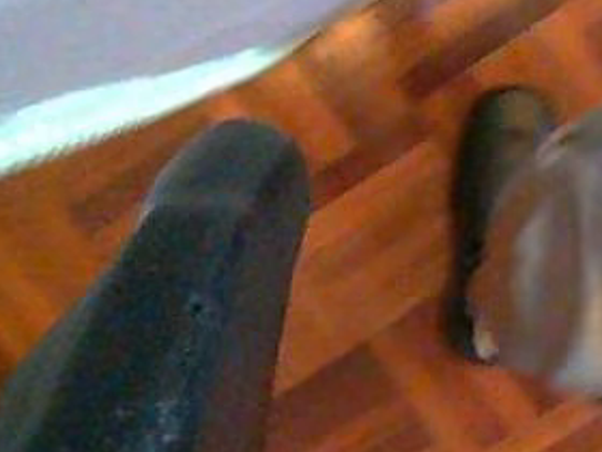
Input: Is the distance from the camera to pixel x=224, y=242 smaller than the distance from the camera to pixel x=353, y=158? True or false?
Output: true
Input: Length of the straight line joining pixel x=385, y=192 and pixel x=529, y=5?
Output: around 17.2 centimeters
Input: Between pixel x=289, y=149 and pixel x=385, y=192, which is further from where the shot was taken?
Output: pixel x=385, y=192
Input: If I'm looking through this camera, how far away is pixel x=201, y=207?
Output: around 8.1 centimeters
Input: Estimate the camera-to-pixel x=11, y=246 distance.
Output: around 69.2 centimeters
